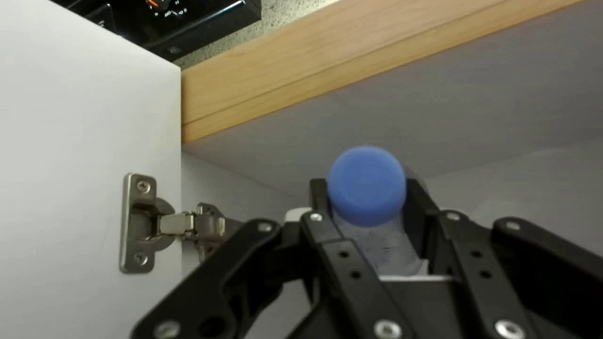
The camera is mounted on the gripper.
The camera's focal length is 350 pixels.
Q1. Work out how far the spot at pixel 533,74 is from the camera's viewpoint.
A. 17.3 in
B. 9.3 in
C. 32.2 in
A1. B

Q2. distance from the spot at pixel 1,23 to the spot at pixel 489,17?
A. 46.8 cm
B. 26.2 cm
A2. B

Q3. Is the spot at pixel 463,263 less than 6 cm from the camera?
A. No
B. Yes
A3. A

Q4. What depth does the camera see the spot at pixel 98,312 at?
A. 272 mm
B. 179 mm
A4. B

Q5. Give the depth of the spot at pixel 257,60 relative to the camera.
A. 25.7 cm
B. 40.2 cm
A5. A

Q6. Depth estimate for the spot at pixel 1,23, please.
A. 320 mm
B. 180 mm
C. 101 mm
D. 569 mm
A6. B

